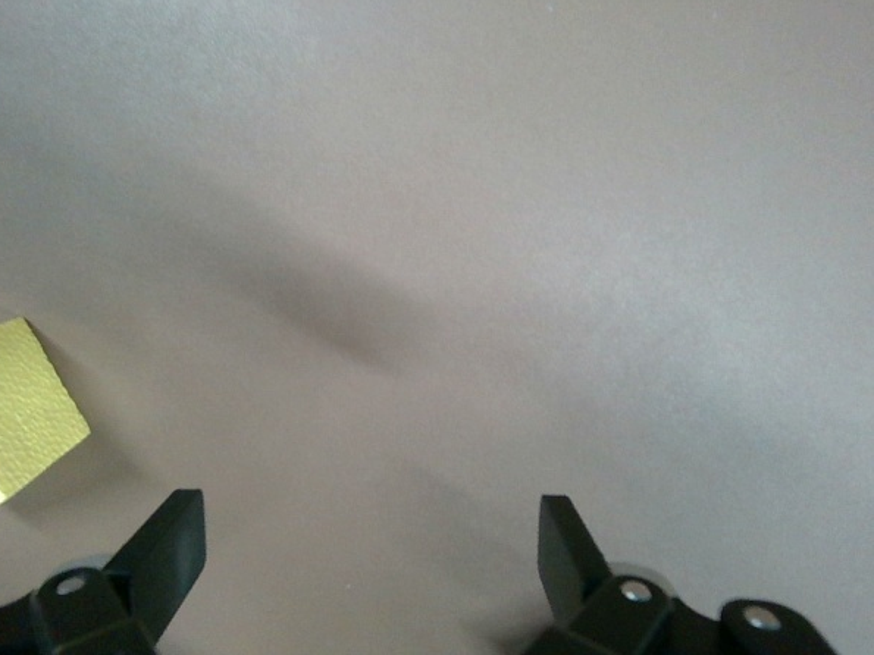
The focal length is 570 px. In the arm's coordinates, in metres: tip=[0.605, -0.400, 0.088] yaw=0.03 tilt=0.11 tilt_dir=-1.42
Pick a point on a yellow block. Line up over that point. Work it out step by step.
Yellow block: pixel (0, 420)
Going straight down, the gripper lands at: (382, 407)
Error right in the picture ≈ -0.144 m
Error up in the picture ≈ 0.012 m, ignoring height (the point only appears below the landing spot because of the viewpoint)
Picture right, in the arm's axes = (cos(yaw), sin(yaw)) = (cos(0.03), sin(0.03)) = (1.000, 0.030)
Picture up, in the arm's axes = (-sin(yaw), cos(yaw)) = (-0.030, 1.000)
Move = error right × picture right + error up × picture up = -0.144 × (1.000, 0.030) + 0.012 × (-0.030, 1.000) = (-0.144, 0.008) m
Goal = tip + move = (0.605, -0.400) + (-0.144, 0.008) = (0.461, -0.392) m
Distance to move = √((-0.144)² + 0.008²) = 0.144 m
Already lined up (within 0.02 m)? 0.144 ≥ 0.02, so no
